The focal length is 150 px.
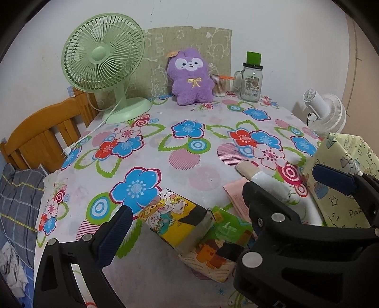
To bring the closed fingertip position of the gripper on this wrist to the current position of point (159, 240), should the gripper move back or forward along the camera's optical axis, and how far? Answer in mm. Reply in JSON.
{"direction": "forward", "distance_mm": 21}

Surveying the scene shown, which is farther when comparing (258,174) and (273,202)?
(258,174)

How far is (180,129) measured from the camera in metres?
0.321

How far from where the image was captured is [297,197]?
17.8cm

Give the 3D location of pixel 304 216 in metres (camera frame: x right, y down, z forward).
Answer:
(0.164, 0.073, 0.155)

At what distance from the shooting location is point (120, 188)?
20.8cm

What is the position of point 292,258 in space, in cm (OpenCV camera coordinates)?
(3.7, 3.4, 3.5)

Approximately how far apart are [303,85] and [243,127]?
2.226 feet

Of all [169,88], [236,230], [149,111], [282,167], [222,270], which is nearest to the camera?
[222,270]

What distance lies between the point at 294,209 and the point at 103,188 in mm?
297

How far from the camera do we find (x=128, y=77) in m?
0.296

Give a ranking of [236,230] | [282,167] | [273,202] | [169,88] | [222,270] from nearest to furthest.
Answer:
1. [273,202]
2. [222,270]
3. [236,230]
4. [282,167]
5. [169,88]

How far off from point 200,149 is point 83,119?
51.3 cm

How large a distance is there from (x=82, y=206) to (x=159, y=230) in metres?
0.155

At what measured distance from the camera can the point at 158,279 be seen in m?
0.118

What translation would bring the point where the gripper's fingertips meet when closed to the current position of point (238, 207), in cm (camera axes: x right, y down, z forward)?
(5.9, 1.8, 4.0)

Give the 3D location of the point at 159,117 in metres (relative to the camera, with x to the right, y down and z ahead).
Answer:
(-0.086, -0.130, 0.372)

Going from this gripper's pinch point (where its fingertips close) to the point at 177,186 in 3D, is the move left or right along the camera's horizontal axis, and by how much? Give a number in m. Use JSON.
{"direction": "left", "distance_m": 0.020}

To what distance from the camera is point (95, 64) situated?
0.213 meters

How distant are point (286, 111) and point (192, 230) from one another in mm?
509

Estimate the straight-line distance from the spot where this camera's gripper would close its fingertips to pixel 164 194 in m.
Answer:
0.049

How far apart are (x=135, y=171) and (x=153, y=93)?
404 millimetres

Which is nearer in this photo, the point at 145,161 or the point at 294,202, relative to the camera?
the point at 294,202

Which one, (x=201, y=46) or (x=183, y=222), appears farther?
(x=201, y=46)

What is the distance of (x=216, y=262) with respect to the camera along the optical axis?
0.365 feet

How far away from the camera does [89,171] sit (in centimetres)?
23.5

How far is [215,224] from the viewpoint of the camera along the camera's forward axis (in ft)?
0.468
